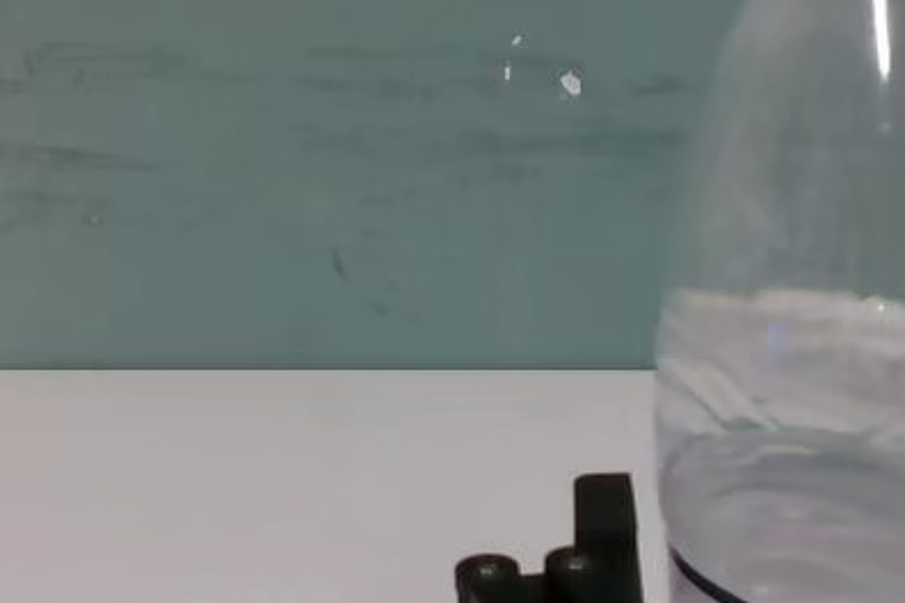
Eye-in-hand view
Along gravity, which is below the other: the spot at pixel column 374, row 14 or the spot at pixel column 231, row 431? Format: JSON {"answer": "spot at pixel column 231, row 431"}
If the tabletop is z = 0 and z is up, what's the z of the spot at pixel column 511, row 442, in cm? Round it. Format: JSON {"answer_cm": 0}
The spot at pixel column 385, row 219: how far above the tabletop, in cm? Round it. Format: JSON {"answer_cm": 7}
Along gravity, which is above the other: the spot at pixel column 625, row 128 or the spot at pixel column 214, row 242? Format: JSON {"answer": "spot at pixel column 625, row 128"}
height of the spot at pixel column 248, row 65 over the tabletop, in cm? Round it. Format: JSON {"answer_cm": 14}
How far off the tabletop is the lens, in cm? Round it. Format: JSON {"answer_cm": 22}
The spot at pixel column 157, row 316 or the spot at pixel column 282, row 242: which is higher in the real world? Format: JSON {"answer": "spot at pixel column 282, row 242"}
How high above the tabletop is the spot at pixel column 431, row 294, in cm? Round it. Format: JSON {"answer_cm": 4}
